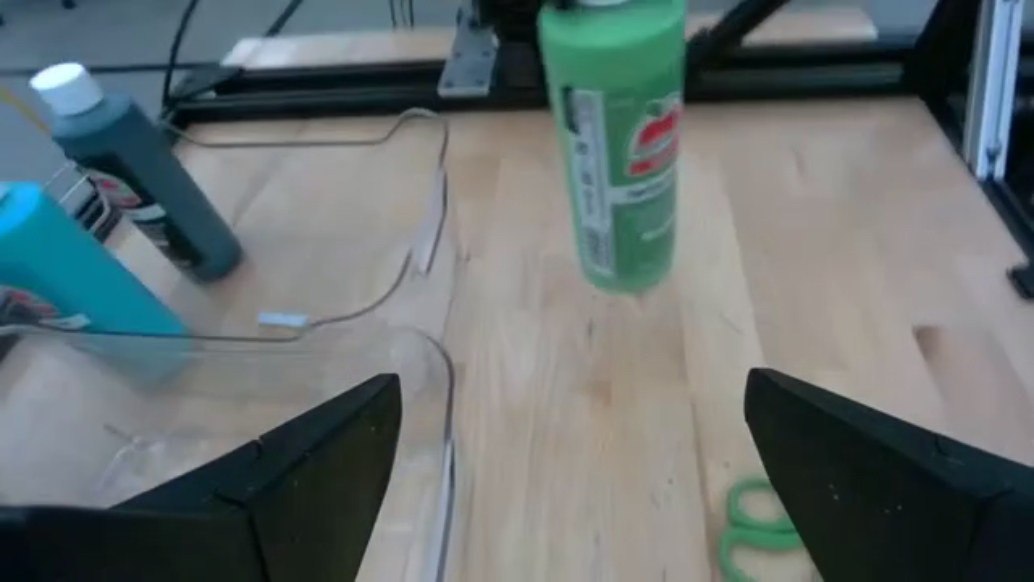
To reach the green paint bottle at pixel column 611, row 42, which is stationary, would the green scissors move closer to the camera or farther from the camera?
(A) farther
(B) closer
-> B
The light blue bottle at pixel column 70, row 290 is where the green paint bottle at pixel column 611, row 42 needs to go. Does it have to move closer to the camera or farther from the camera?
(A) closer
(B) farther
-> B
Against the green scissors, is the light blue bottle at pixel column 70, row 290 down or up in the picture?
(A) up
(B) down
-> A
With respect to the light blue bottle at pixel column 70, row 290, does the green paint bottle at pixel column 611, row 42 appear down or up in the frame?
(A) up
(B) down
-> A
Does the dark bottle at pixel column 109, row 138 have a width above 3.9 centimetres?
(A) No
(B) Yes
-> B
